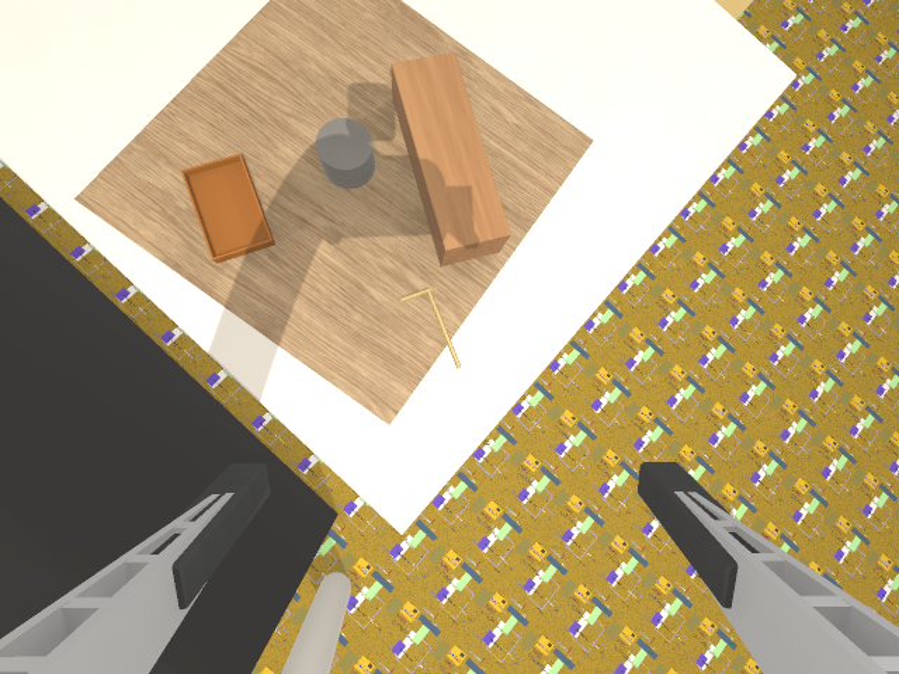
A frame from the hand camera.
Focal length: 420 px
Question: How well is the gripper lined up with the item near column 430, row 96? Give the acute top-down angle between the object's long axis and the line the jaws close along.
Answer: Roughly 74 degrees

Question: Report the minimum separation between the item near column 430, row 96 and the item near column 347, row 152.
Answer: Roughly 3.5 cm

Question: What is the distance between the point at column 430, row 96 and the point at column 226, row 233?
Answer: Roughly 23.4 cm

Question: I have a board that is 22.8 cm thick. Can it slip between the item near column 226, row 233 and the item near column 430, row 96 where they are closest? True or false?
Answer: False

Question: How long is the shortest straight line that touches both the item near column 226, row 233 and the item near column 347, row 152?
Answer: Roughly 6.9 cm

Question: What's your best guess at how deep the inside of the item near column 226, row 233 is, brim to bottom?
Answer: Roughly 0.9 cm

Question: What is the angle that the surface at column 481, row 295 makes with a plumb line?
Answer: Roughly 88 degrees

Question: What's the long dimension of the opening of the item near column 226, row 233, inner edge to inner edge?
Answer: Roughly 9.0 cm

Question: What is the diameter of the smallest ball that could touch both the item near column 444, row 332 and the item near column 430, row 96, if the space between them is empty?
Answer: Roughly 2.5 cm

